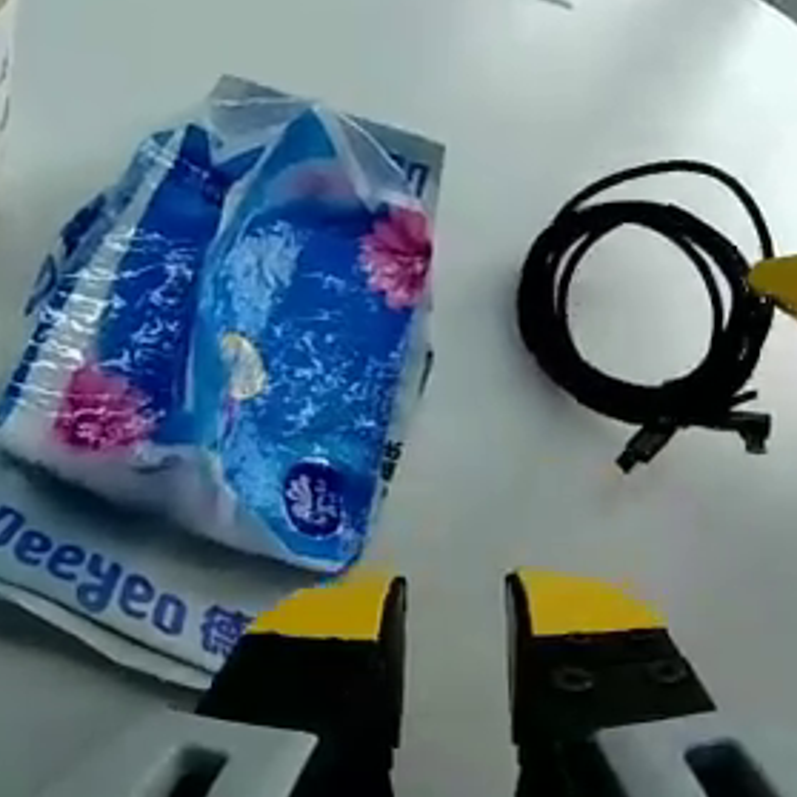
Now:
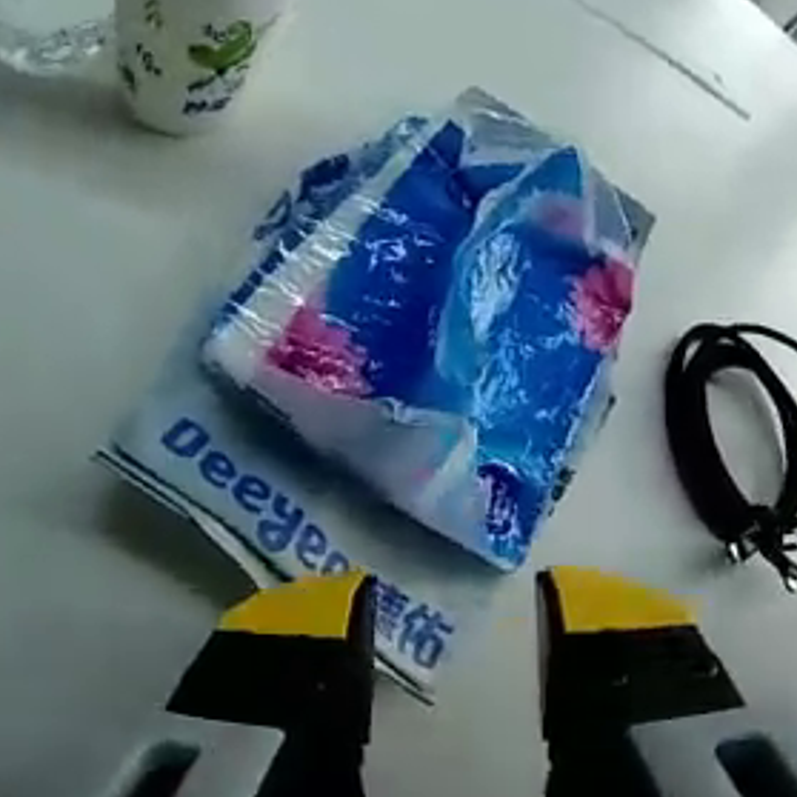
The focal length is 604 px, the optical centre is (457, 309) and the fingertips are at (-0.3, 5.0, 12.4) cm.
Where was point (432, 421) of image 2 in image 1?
[179, 457]
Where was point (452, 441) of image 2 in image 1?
[206, 471]
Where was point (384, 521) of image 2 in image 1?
[211, 550]
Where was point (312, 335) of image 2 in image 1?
[92, 391]
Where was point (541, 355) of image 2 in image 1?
[337, 332]
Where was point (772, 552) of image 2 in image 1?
[715, 418]
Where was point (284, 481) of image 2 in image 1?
[100, 540]
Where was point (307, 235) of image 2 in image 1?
[68, 294]
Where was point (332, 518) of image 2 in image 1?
[159, 562]
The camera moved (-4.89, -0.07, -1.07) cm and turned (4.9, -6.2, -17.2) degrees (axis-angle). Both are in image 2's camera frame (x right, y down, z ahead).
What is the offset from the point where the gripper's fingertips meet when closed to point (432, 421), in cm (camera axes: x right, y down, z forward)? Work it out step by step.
Match in image 1: (179, 457)
Lens distortion: too large to triangulate
Depth by eye ≈ 13.6 cm
Right of the camera = (x - centre x) · depth / focal length = (432 - 457) · 13.6 / 604 = -0.6 cm
Down from the camera = (y - centre y) · depth / focal length = (421 - 309) · 13.6 / 604 = 2.5 cm
Offset = (right, down, depth) - fingertips = (-0.6, 2.5, 13.6) - (-0.3, 5.0, 12.4) = (-0.3, -2.5, 1.2) cm
Would closing now pinch that exact spot? no
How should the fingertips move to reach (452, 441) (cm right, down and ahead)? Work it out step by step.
Match in image 1: (206, 471)
Lens distortion: too large to triangulate
Depth by eye ≈ 13.8 cm
Right of the camera = (x - centre x) · depth / focal length = (452 - 457) · 13.8 / 604 = -0.1 cm
Down from the camera = (y - centre y) · depth / focal length = (441 - 309) · 13.8 / 604 = 3.0 cm
Offset = (right, down, depth) - fingertips = (-0.1, 3.0, 13.8) - (-0.3, 5.0, 12.4) = (0.2, -2.0, 1.4) cm
Would closing now pinch that exact spot? no
